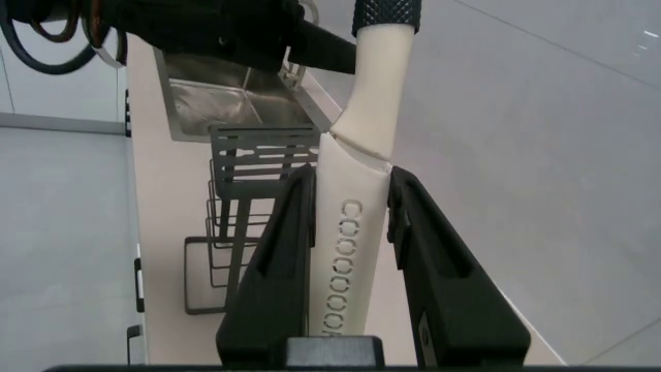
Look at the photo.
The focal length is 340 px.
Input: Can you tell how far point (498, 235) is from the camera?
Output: approx. 63.3 centimetres
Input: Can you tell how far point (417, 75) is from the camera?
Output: approx. 81.2 centimetres
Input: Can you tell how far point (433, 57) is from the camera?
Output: approx. 76.9 centimetres
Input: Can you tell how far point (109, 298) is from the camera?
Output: approx. 106.0 centimetres
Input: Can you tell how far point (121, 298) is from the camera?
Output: approx. 106.8 centimetres
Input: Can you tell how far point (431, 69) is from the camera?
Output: approx. 77.4 centimetres
